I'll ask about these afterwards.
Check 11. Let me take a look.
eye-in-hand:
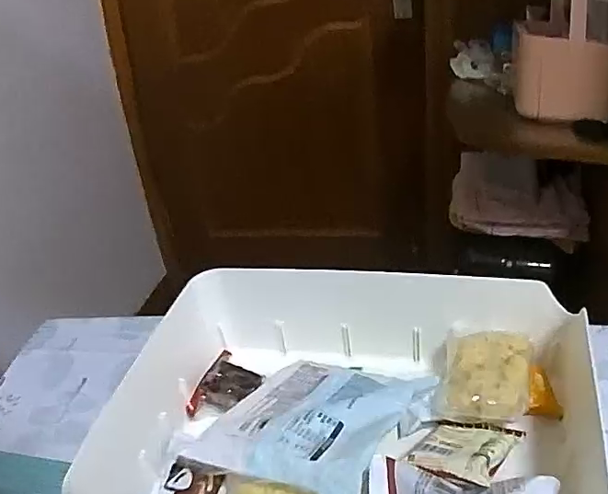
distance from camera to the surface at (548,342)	41.0 cm
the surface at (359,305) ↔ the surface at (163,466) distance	19.9 cm
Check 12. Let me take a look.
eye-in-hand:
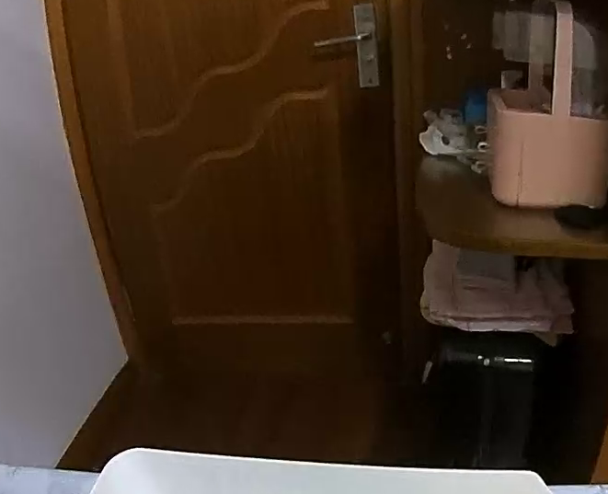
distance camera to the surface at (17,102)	122.7 cm
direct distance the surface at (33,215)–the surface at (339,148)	76.6 cm
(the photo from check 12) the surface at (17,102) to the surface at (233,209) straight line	63.4 cm
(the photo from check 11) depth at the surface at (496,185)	116.1 cm
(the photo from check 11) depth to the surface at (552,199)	110.0 cm
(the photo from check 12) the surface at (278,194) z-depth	139.9 cm
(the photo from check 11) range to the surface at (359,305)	45.0 cm
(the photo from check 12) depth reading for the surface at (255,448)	136.4 cm
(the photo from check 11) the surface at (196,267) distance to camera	183.4 cm
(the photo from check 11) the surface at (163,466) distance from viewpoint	38.6 cm
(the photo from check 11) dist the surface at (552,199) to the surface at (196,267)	114.3 cm
